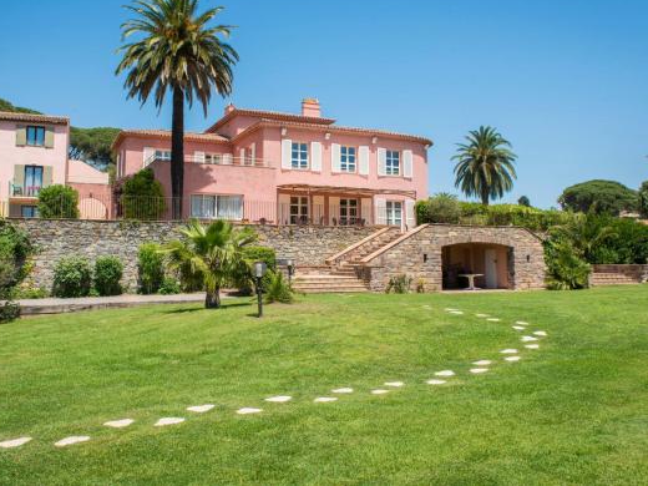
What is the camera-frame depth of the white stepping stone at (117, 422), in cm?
664.3
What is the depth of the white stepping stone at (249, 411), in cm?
698.0
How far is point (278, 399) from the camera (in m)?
7.648
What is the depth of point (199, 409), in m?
7.234
